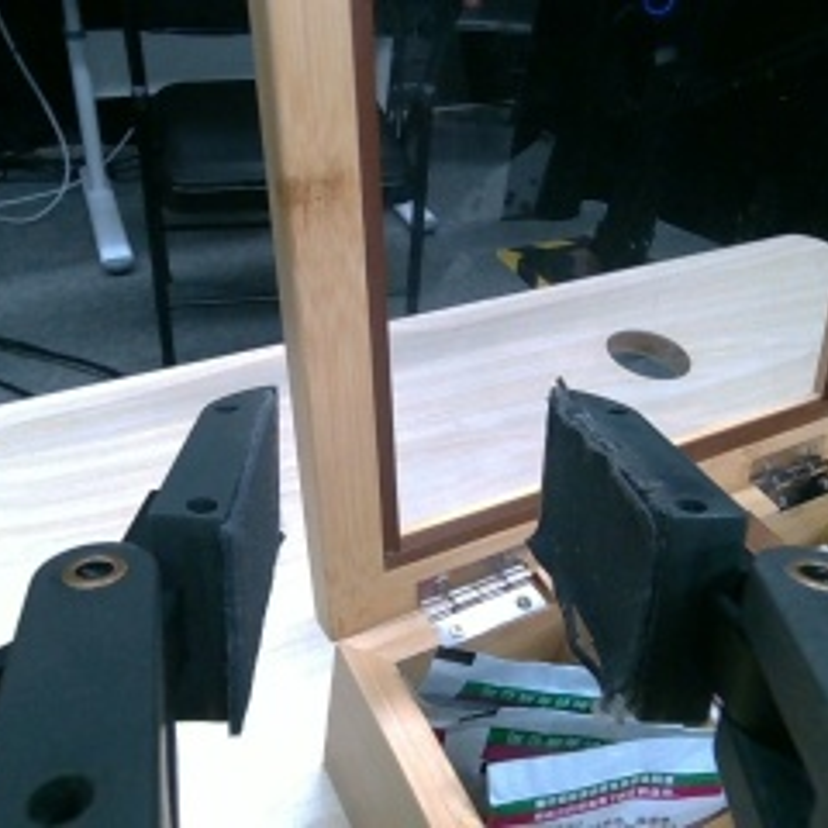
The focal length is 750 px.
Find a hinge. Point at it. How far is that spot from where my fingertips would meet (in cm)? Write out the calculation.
Where the fingertips would meet: pixel (415, 463), depth ≈ 11.4 cm
Hinge: pixel (481, 595), depth ≈ 22.1 cm
Ahead = object depth - fingertip depth = 22.1 - 11.4 = 10.7 cm
Right of the fingertips ≈ 2.9 cm
Down from the fingertips ≈ 4.6 cm
Distance = √(ahead² + right² + down²) = √(10.7² + 2.9² + 4.6²) = 12.0 cm
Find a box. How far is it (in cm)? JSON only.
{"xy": [781, 332], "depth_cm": 25.8}
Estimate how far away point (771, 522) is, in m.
0.260
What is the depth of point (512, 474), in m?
0.224
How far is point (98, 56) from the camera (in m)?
1.675
